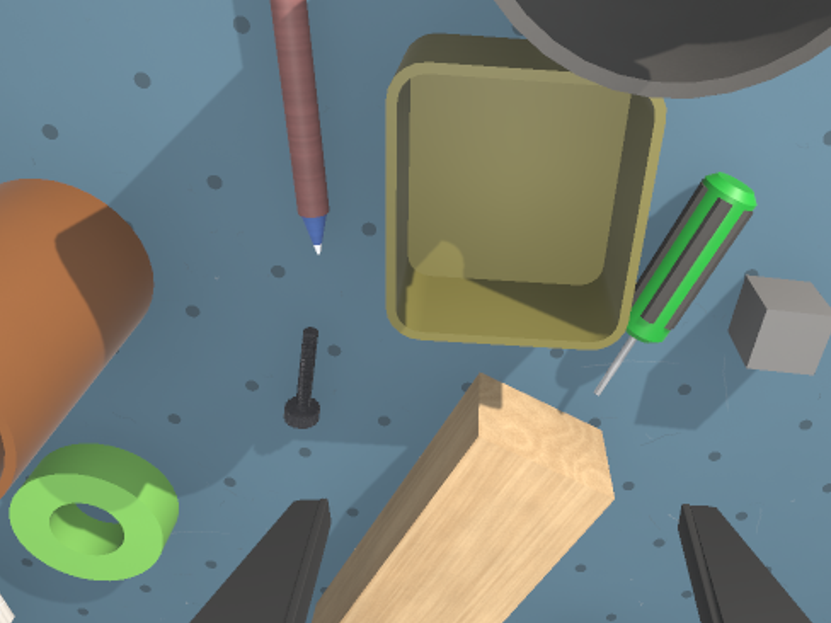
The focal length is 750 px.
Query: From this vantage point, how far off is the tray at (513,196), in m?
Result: approx. 0.266 m
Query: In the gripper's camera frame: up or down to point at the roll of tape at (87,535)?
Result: down
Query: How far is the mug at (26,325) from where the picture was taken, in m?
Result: approx. 0.215 m
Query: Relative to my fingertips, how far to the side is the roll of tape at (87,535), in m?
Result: 0.189 m left
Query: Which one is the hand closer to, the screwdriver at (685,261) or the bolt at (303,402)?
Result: the screwdriver
